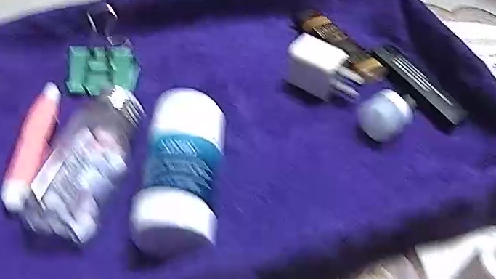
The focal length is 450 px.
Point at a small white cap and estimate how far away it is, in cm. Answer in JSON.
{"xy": [171, 222], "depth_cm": 17.4}
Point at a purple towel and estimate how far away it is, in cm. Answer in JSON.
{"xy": [312, 203], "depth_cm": 22.5}
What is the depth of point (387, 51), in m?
0.296
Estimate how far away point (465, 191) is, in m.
0.200
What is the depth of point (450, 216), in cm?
20.3
